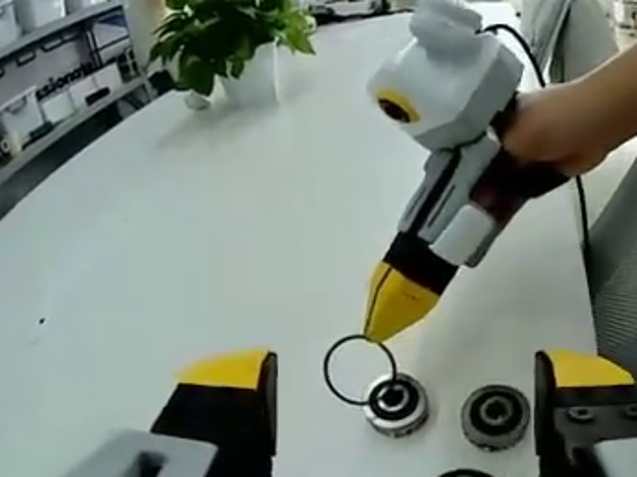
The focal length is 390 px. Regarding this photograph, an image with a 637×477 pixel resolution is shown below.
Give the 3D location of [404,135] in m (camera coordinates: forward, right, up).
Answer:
(0.542, 0.123, 0.150)

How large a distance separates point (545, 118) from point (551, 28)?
2.276ft

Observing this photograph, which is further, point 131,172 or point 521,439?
point 131,172

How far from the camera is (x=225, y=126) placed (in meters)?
0.782

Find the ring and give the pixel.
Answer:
(358, 367)

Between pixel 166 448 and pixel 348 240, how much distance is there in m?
0.336

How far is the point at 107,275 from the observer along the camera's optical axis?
1.518 ft

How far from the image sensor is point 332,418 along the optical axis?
251 mm

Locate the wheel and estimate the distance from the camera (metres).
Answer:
(394, 406), 0.226 metres

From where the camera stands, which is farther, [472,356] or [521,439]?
[472,356]

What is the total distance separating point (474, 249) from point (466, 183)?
3.5 centimetres

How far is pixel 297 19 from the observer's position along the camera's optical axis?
2.555ft

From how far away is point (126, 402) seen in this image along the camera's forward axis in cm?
30.1

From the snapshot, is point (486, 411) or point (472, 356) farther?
point (472, 356)

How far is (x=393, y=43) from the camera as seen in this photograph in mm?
1048

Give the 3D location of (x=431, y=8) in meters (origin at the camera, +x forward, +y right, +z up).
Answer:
(0.174, 0.055, 0.122)

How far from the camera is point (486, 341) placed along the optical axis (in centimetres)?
25.9

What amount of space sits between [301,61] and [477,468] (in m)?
1.138

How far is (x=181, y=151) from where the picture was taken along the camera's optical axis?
2.414 ft
